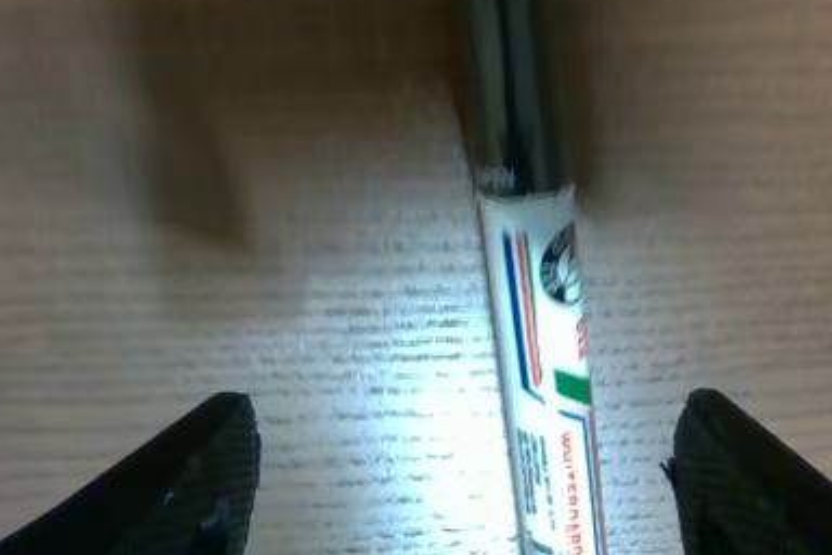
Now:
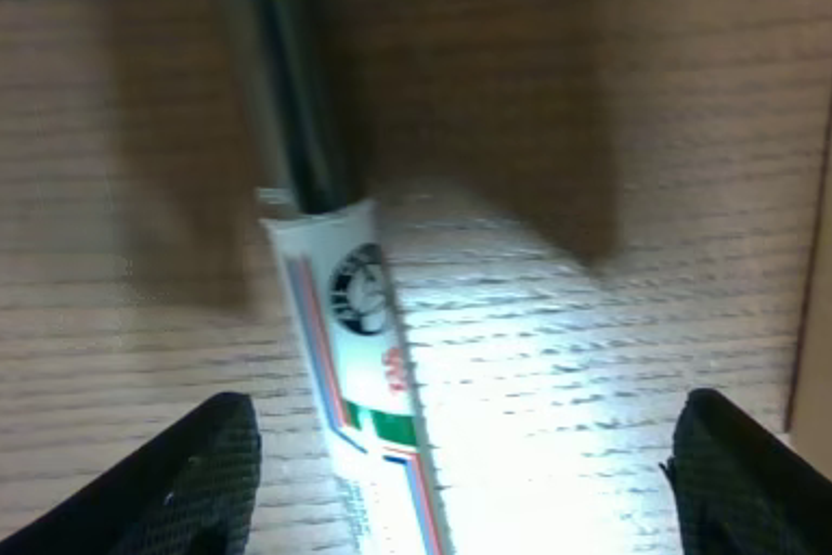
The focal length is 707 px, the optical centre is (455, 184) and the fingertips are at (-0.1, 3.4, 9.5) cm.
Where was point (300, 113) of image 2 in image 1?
[524, 104]
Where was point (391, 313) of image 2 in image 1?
[581, 285]
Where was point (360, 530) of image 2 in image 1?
[538, 479]
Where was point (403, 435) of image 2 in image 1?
[582, 395]
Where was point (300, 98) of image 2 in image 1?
[525, 90]
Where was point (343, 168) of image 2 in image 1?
[556, 153]
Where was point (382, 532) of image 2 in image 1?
[557, 481]
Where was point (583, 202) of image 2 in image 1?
[745, 192]
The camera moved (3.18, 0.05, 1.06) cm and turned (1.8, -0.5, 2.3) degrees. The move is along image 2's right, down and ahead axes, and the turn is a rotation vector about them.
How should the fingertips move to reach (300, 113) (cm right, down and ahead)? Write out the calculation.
Same point in image 1: (524, 104)
Lens distortion: small
With the camera's turn undone = (524, 104) rotated by (-1.8, 0.5, -2.3) degrees = (527, 124)
Disparity in x = 527 - 300 = 227 px
Pixels from centre = 527 - 455 = 72 px
Depth = (focal length * move right - pixels from centre * move ahead) / disparity = (707 * 3.18 - 72 * 1.06) / 227 = (2248.26 - 76.32) / 227 = 2171.94 / 227 = 9.6 cm
Right of the camera = (x - centre x) * depth / focal length = (300 - 455) * 9.6 / 707 = -2.1 cm
Down from the camera = (y - centre y) * depth / focal length = (113 - 184) * 9.6 / 707 = -1.0 cm
From the fingertips = (right, down, depth) - fingertips = (-2.1, -1.0, 9.6) - (-0.1, 3.4, 9.5) = (-2.0, -4.4, 0.1) cm
Between the fingers? no
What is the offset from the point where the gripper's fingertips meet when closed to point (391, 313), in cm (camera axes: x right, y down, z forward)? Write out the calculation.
Same point in image 1: (581, 285)
Lens distortion: small
With the camera's turn undone = (581, 285) rotated by (-1.8, 0.5, -2.3) degrees = (592, 303)
Disparity in x = 592 - 391 = 201 px
Pixels from centre = 592 - 455 = 137 px
Depth = (focal length * move right - pixels from centre * move ahead) / disparity = (707 * 3.18 - 137 * 1.06) / 201 = (2248.26 - 145.22) / 201 = 2103.04 / 201 = 10.5 cm
Right of the camera = (x - centre x) * depth / focal length = (391 - 455) * 10.5 / 707 = -1.0 cm
Down from the camera = (y - centre y) * depth / focal length = (313 - 184) * 10.5 / 707 = 1.9 cm
From the fingertips = (right, down, depth) - fingertips = (-1.0, 1.9, 10.5) - (-0.1, 3.4, 9.5) = (-0.9, -1.5, 1.0) cm
Between the fingers? maybe
